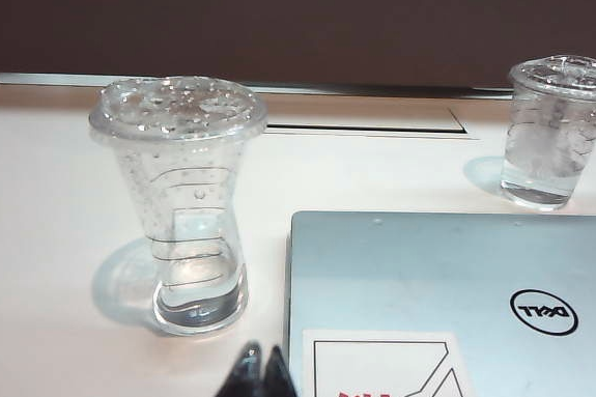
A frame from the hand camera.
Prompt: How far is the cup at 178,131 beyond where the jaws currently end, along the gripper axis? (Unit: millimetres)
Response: 145 mm

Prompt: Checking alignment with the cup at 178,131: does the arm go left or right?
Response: left

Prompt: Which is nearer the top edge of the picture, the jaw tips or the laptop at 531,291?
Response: the laptop at 531,291

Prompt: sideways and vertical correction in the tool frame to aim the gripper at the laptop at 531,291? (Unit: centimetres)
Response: 15.9 cm to the right, 14.9 cm down

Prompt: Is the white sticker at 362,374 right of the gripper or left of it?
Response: right

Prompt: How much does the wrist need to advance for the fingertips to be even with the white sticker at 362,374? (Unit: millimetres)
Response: 110 mm

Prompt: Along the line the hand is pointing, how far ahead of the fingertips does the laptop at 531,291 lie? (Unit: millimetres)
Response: 181 mm

